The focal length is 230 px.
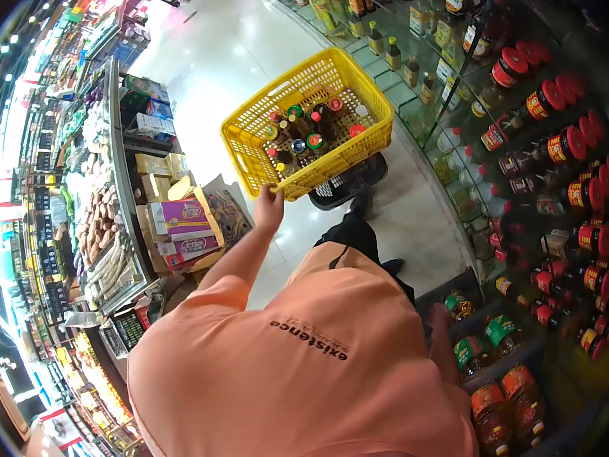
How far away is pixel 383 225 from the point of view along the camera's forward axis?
4.866 ft

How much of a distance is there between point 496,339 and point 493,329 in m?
0.069

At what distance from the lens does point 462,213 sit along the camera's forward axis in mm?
1014

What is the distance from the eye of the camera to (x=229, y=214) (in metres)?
1.570

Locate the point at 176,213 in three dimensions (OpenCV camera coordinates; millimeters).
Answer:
(-771, -91, 1261)

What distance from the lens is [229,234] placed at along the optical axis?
1.466 meters

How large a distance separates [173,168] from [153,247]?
93.7cm

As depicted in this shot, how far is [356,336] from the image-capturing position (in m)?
0.263

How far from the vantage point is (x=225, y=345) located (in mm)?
195

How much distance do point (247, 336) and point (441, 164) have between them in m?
1.230

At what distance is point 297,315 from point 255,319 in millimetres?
50

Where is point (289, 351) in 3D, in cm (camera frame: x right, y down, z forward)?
(-1.4, 12.1, 20.8)

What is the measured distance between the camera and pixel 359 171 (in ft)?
4.645

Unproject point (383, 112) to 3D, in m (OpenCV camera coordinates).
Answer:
(0.270, -0.400, 0.702)

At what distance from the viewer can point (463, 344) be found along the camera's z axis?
72.6 centimetres

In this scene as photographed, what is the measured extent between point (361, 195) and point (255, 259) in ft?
3.399

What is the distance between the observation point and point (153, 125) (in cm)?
179.5

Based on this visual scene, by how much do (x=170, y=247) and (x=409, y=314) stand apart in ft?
4.097
